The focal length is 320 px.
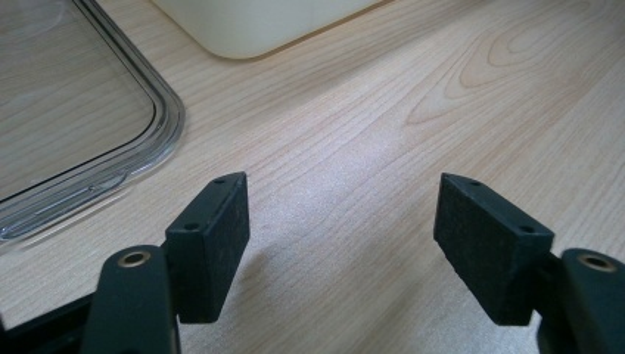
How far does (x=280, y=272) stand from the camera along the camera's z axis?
109 mm

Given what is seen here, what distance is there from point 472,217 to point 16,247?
14.5 centimetres

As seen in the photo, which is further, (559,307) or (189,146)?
(189,146)

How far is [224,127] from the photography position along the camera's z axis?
0.480ft

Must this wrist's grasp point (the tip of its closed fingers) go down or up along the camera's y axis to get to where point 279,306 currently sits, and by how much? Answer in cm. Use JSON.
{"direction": "down", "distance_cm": 3.4}

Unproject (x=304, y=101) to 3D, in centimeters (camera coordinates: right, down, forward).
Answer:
(-0.4, -3.8, 15.9)

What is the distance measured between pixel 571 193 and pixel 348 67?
12.0 cm

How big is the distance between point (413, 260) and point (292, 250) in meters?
0.043

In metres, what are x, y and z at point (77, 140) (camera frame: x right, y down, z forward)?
(-0.101, -0.016, 0.136)

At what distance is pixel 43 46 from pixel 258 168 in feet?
0.481

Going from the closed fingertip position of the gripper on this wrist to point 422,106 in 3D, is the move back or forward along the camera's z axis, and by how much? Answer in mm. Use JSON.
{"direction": "forward", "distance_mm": 46}

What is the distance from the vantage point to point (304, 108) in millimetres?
156

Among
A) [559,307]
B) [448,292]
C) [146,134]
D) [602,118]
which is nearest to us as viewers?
[559,307]

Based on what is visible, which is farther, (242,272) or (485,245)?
(242,272)

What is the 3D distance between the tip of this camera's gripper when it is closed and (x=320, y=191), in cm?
1.7

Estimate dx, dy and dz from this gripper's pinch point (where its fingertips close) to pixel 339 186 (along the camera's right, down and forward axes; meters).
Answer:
(0.001, -0.004, 0.017)

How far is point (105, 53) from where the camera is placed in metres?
0.172

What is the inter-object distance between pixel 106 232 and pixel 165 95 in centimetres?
7.0

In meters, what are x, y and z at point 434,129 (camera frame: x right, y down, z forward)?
(0.058, -0.023, 0.152)

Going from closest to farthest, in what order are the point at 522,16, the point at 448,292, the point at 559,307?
the point at 559,307
the point at 448,292
the point at 522,16

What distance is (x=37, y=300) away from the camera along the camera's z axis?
0.100 meters

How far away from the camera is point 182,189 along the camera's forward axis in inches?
4.97

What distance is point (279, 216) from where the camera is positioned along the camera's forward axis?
0.399 ft

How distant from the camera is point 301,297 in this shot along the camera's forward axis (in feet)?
0.344

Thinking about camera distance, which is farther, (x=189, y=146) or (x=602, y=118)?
(x=602, y=118)

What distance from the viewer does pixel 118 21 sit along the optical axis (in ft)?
0.628

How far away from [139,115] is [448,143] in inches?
5.60
